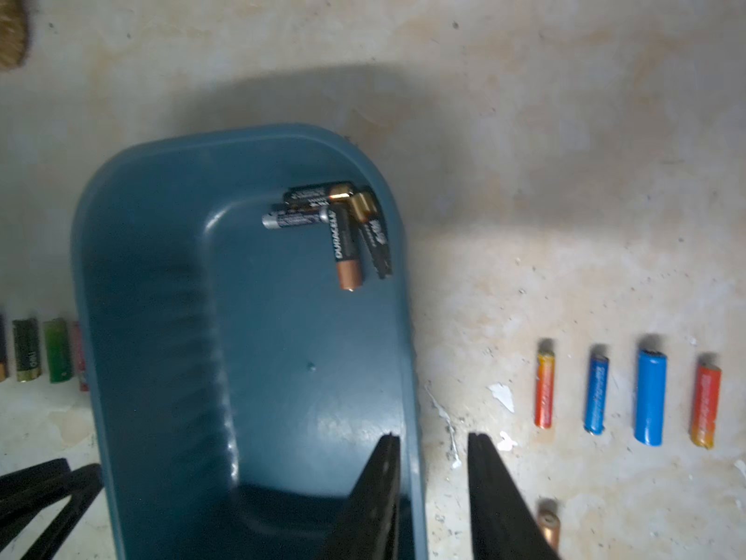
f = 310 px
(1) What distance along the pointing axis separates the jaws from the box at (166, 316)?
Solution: about 95 mm
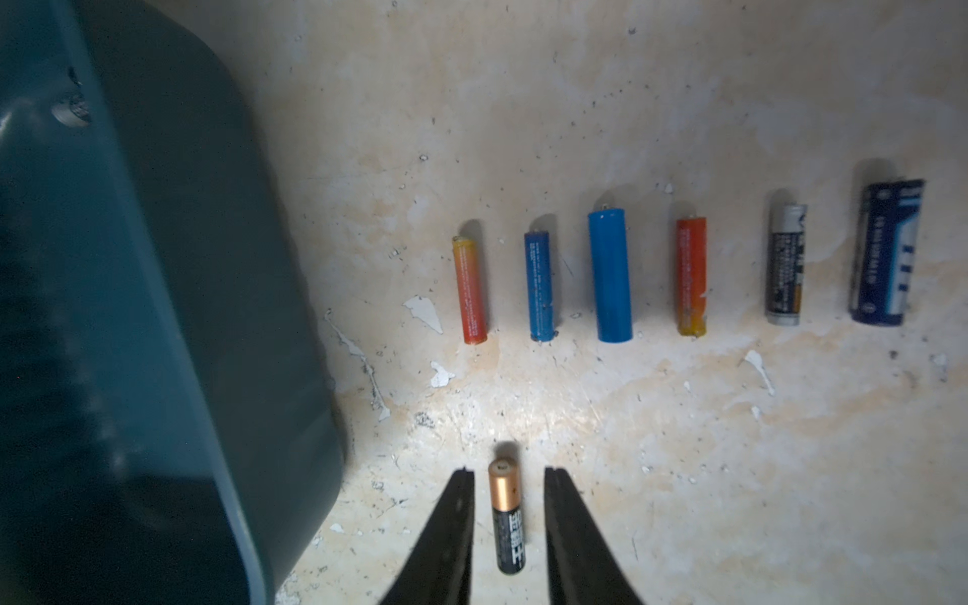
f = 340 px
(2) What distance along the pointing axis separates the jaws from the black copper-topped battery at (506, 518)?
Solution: about 33 mm
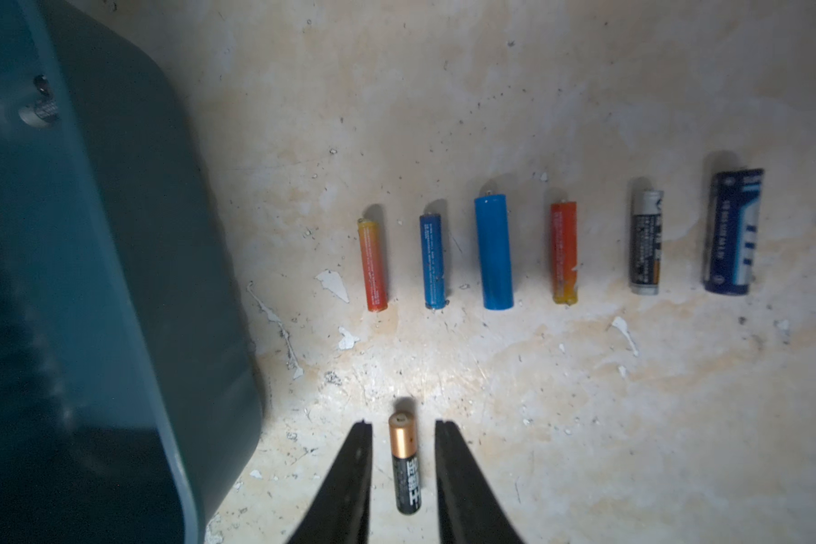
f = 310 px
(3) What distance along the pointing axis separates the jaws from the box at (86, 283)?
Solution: about 92 mm
